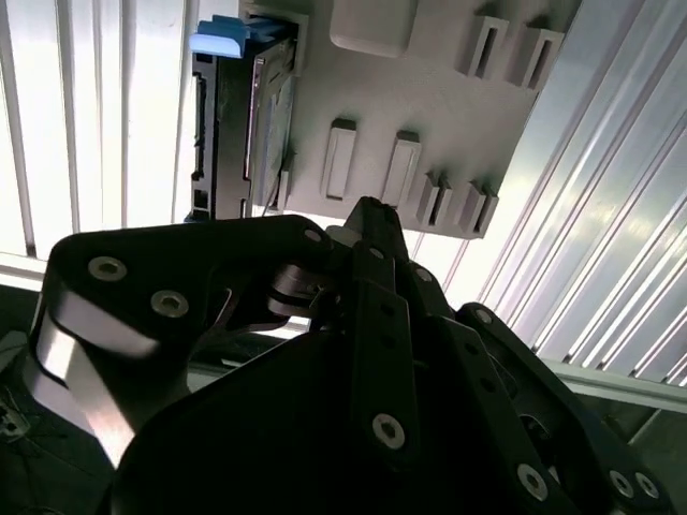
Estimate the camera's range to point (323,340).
8.8 centimeters

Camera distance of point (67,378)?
7.6 centimeters

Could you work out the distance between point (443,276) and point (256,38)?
27.1 centimeters

